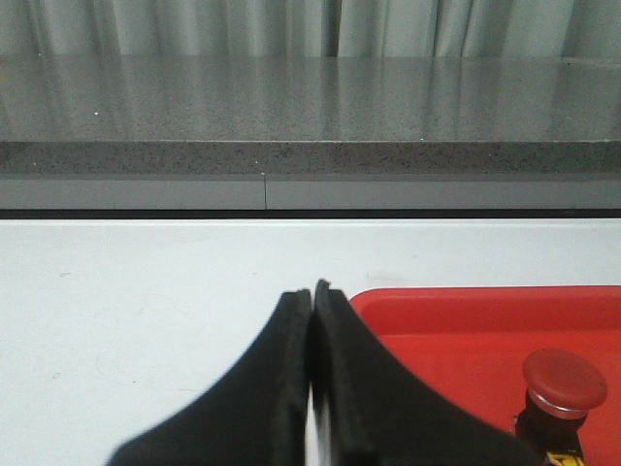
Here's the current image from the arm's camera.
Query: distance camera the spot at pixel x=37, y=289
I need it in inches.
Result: Seen from the camera, the spot at pixel x=37, y=289 lies at a depth of 17.2 in.
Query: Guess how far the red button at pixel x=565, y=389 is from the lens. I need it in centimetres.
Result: The red button at pixel x=565, y=389 sits 23.2 cm from the camera.
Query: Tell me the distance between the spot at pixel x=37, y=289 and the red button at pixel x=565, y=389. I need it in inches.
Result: A straight line from the spot at pixel x=37, y=289 to the red button at pixel x=565, y=389 would be 16.8 in long.
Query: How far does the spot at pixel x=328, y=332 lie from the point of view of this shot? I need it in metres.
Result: The spot at pixel x=328, y=332 has a depth from the camera of 0.096 m.
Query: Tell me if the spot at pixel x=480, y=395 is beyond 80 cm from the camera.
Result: no
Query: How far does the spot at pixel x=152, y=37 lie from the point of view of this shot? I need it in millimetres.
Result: The z-distance from the camera to the spot at pixel x=152, y=37 is 1093 mm.
